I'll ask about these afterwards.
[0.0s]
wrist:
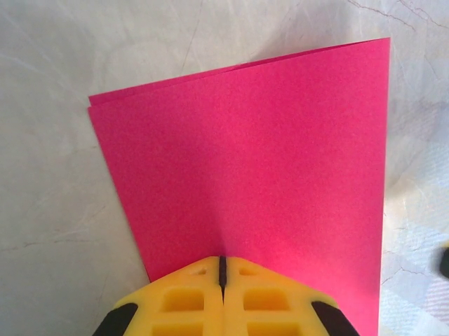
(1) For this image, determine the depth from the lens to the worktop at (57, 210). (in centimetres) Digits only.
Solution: 6.0
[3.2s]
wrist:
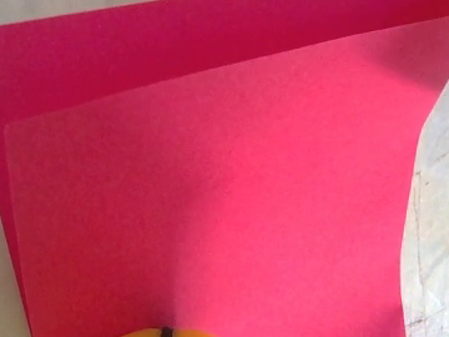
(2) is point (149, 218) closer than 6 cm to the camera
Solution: No.
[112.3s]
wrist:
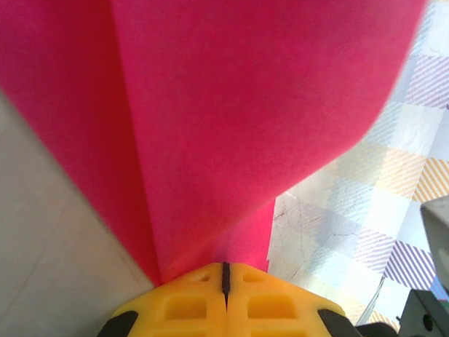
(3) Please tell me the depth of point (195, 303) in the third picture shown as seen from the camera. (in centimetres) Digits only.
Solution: 7.1
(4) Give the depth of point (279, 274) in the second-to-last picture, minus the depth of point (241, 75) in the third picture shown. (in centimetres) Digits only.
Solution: 3.3
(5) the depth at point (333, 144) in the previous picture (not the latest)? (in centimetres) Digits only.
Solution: 10.0
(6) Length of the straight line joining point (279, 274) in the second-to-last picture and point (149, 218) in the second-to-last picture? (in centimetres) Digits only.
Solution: 3.8
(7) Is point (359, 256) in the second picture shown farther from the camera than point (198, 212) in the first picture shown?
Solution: Yes.
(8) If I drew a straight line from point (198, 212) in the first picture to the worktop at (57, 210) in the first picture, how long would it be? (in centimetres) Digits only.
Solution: 3.6
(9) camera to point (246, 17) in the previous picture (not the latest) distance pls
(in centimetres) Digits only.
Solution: 7.7
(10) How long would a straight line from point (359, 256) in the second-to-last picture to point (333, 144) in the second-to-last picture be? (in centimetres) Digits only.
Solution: 3.5
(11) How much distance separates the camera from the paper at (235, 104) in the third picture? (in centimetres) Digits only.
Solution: 7.2
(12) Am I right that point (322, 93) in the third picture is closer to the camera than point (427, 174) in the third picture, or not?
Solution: Yes.
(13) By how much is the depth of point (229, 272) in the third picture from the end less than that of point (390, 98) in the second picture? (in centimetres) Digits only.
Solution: 3.0
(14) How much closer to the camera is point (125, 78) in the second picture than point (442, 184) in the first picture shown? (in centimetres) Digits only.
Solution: 14.2
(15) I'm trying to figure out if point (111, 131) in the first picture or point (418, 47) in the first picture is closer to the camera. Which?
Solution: point (111, 131) in the first picture
